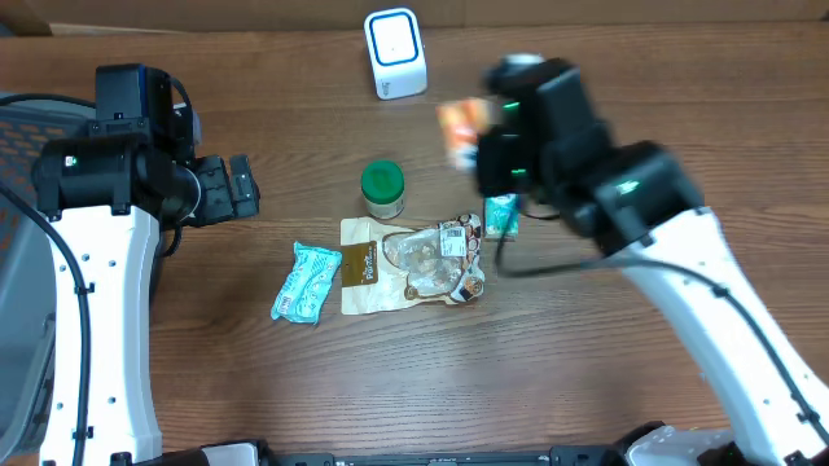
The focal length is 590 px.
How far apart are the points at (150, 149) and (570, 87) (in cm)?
32.4
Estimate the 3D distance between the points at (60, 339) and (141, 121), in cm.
18.8
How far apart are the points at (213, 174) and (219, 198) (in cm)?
2.6
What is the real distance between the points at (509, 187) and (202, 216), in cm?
31.6
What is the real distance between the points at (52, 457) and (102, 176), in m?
0.189
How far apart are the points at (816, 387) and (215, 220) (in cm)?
53.6
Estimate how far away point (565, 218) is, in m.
0.457
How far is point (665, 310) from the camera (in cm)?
44.1
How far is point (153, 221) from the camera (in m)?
0.451
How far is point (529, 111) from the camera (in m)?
0.479
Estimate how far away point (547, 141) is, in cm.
48.5
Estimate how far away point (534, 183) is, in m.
0.529
